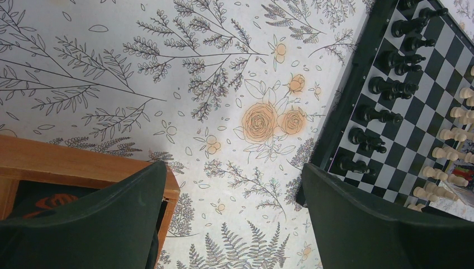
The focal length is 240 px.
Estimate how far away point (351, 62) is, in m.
0.267
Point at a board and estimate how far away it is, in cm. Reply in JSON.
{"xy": [410, 138], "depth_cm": 32.6}
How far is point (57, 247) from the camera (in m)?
0.059
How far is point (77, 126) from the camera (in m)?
0.171
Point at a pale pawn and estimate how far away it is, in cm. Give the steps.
Position in the image: (438, 153)
Edge pixels: (432, 151), (457, 159)
Span in the image = √((457 − 432)² + (159 − 151)²) = 26 px
Real span ≈ 4.0 cm
Distance = focal length × real span ÷ span in the image = 240 × 4.0 ÷ 26 = 36.9 cm
